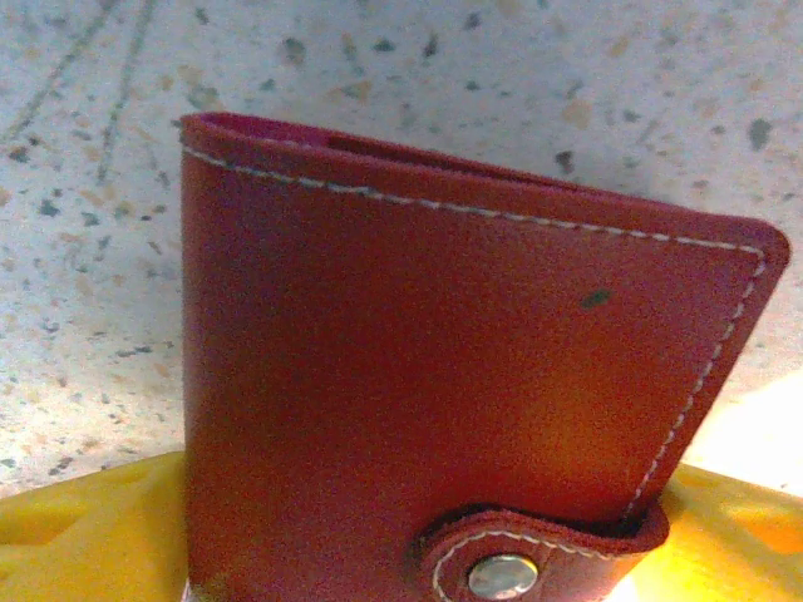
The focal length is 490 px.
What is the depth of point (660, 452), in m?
0.063
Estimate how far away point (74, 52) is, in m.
0.065
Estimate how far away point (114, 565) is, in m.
0.066
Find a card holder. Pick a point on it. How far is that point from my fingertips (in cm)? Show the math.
Where the fingertips would meet: at (408, 479), depth ≈ 9.3 cm
Card holder: at (439, 351), depth ≈ 5.3 cm
Ahead = object depth - fingertip depth = 5.3 - 9.3 = -4.0 cm
Right of the fingertips ≈ 0.3 cm
Down from the fingertips ≈ -2.9 cm
Distance = √(ahead² + right² + down²) = √((-4.0)² + 0.3² + (-2.9)²) = 4.9 cm
